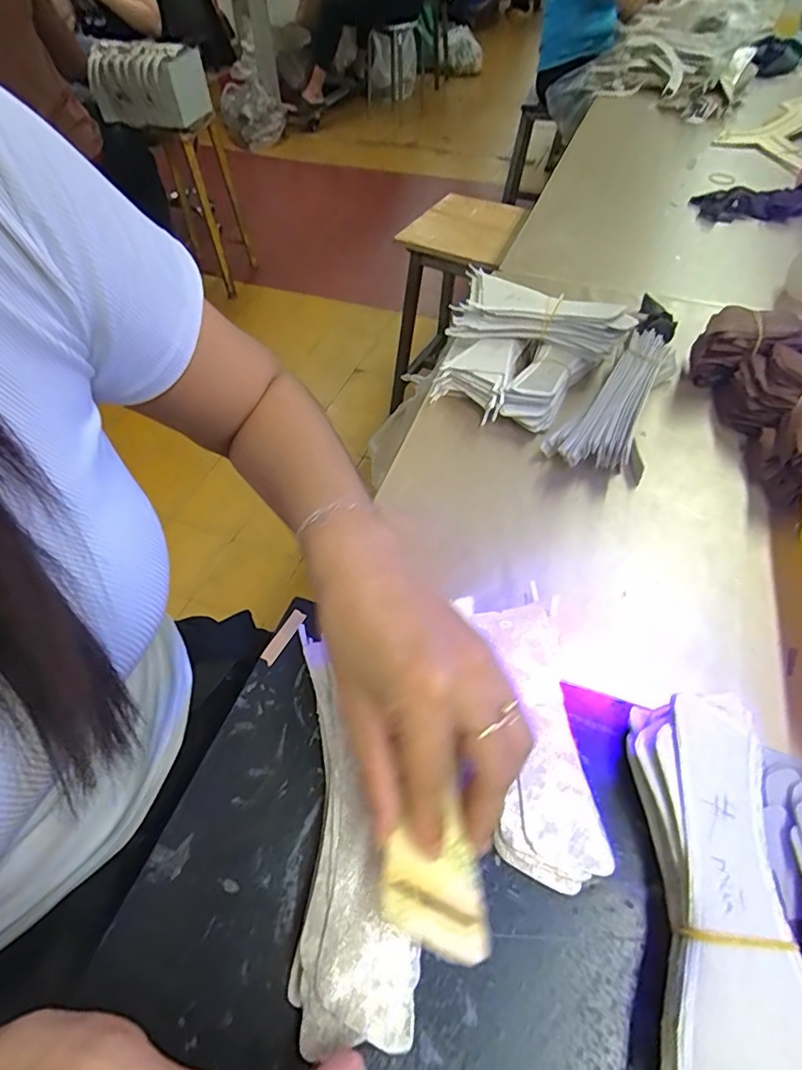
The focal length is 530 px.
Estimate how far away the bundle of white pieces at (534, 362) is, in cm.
57.8
